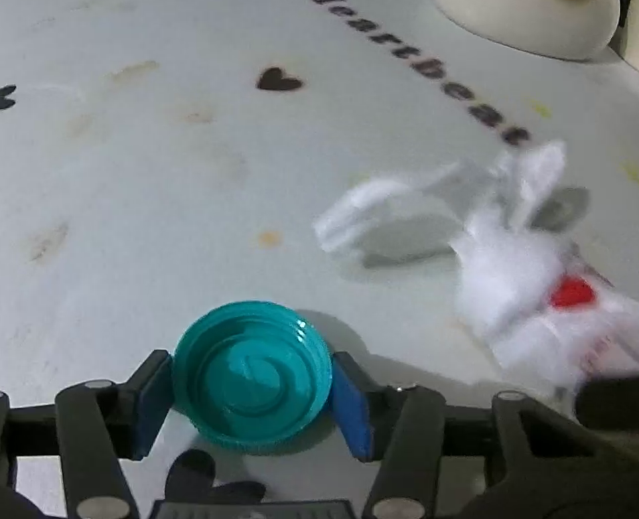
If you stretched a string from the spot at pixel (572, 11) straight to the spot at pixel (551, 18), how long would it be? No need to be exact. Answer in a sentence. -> From the spot at pixel (572, 11) to the spot at pixel (551, 18) it is 2 centimetres.
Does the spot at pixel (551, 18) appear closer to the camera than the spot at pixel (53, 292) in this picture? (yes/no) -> no
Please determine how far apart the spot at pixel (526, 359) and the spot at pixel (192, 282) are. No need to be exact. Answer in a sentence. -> Between the spot at pixel (526, 359) and the spot at pixel (192, 282), the distance is 13 centimetres.
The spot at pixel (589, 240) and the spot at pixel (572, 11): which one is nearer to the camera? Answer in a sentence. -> Of the spot at pixel (589, 240) and the spot at pixel (572, 11), nearest the camera position is the spot at pixel (589, 240).
